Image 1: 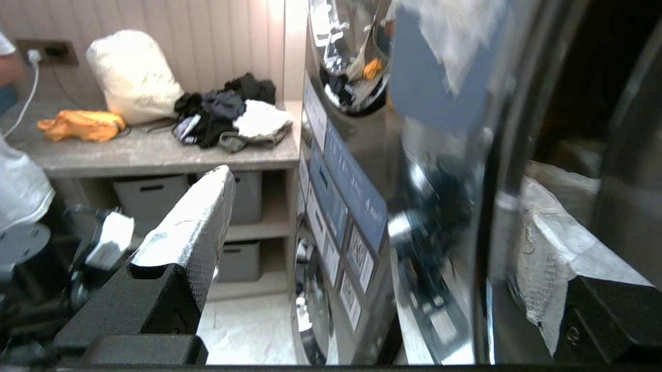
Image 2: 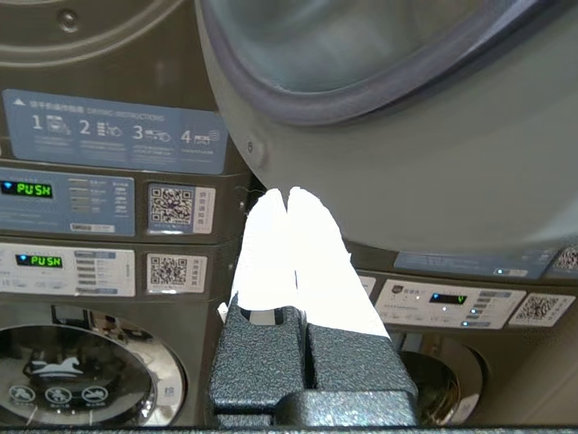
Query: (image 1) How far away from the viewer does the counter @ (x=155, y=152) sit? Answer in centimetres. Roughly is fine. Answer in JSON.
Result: {"answer_cm": 114}
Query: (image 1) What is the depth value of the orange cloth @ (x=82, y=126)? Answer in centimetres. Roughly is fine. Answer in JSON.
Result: {"answer_cm": 112}
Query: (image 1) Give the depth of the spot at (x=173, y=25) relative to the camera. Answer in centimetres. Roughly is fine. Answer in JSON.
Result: {"answer_cm": 129}
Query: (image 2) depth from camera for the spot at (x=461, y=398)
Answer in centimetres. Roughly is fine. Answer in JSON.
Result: {"answer_cm": 97}
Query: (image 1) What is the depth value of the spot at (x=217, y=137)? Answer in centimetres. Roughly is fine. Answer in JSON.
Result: {"answer_cm": 117}
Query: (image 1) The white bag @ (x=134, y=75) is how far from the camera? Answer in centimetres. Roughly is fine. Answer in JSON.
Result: {"answer_cm": 117}
